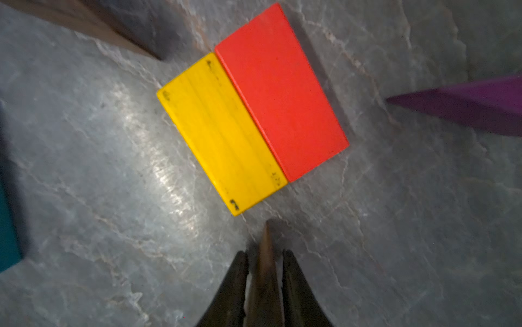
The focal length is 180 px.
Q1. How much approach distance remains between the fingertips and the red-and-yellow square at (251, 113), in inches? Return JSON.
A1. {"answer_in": 0.5}

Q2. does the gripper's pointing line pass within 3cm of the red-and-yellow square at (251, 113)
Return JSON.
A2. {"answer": false}

